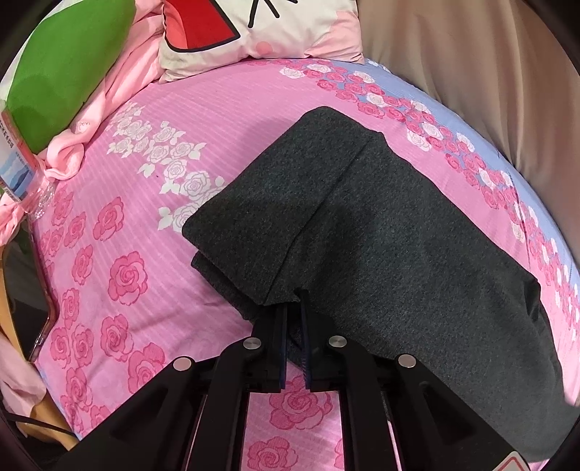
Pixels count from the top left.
Prompt: Distance of pixel (309,275) from the lens? Tell me briefly.
Response: Close to 11.5 cm.

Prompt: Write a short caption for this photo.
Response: A gripper reaches down to a dark cloth lying on a floral bed covering.

Prompt: Tell me the distance between the camera and the pink rose bedsheet at (108,225). Tell me briefly.
Response: 13.7 cm from the camera.

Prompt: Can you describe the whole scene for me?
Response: A dark, folded piece of fabric lies on a pink sheet printed with roses, with the black fingers of a gripper touching it. A white cushion with a printed design sits at the back, and beige fabric hangs or bunches up at the upper right. Pink and green items are gathered along the left side.

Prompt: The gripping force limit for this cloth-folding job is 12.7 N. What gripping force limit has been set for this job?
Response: The gripping force limit is 12.7 N.

Prompt: Please give distance of the pink rose bedsheet at (108,225) from pixel (391,156). Tell me briefly.
Response: Looks like 22.7 cm.

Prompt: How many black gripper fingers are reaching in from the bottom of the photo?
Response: There are two black gripper fingers.

Prompt: If you stretched a string from pixel (285,149) straight to pixel (339,324), how long would it be? Answer in a sentence.
Response: I'd say 10.8 cm.

